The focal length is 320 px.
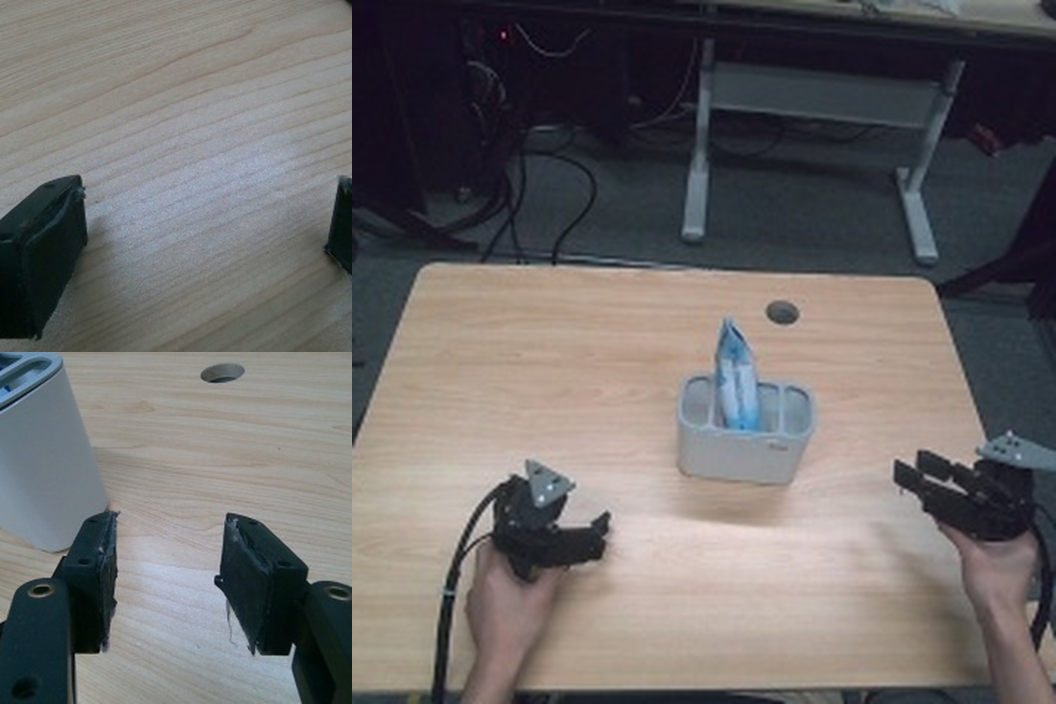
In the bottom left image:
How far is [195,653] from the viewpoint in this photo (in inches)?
6.79

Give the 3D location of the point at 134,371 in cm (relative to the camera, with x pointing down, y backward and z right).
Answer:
(-20.6, -41.4, -5.6)

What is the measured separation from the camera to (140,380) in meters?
0.394

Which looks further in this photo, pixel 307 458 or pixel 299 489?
pixel 307 458

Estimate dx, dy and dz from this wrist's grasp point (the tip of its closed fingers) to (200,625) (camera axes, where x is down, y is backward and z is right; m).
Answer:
(0.049, -0.070, 0.016)

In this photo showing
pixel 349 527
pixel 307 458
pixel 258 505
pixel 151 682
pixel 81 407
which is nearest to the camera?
pixel 151 682

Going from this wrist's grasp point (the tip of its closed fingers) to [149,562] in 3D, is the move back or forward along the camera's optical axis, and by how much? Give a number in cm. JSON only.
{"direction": "forward", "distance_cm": 10.1}

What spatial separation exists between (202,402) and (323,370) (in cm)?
12.9

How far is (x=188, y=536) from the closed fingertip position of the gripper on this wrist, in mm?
112

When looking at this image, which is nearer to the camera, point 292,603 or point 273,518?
point 292,603

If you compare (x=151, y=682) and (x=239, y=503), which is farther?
(x=239, y=503)

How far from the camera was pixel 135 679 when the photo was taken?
0.166 metres

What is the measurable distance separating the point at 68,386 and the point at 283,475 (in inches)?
6.55

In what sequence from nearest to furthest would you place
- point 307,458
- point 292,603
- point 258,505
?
point 292,603, point 258,505, point 307,458

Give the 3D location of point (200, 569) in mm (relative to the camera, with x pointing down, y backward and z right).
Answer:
(27, -206, 15)

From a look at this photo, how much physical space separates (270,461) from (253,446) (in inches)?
0.95

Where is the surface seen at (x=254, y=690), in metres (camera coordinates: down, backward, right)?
(0.079, -0.159, 0.038)

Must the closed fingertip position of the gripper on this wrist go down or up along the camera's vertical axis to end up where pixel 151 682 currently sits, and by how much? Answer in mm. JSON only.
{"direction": "down", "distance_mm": 74}

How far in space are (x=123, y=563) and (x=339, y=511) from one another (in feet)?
0.487

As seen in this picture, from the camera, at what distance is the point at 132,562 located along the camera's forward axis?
0.215 metres

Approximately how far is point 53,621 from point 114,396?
365 millimetres

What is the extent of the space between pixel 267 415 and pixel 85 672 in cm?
26.5

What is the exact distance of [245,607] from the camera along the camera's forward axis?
89 mm

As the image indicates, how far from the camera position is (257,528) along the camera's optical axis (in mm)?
95

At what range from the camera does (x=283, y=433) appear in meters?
0.287

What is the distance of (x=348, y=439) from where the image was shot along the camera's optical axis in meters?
0.270

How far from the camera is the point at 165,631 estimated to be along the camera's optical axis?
0.182 m
